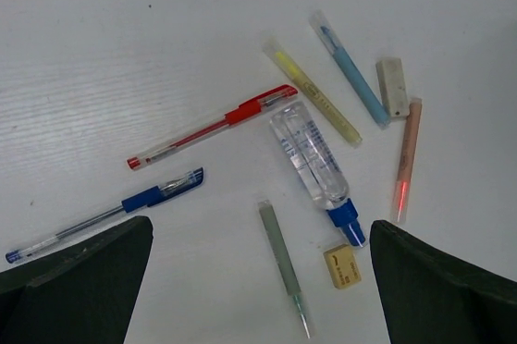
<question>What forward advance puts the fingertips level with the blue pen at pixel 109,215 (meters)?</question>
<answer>Around 0.070 m to go.</answer>
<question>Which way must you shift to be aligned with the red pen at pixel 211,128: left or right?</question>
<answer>Left, judging by the image.</answer>
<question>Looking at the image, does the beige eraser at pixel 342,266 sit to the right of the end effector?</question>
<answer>yes</answer>
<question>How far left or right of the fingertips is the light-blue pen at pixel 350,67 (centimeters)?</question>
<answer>Just about 7.4 cm right.</answer>
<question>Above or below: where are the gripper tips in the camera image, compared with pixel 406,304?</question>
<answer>The gripper tips appear above pixel 406,304 in the camera image.</answer>
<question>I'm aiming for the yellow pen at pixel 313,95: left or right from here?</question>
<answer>Hmm, right.</answer>
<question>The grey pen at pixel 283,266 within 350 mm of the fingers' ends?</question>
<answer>yes</answer>
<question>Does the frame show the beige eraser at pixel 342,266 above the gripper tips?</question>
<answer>No.</answer>
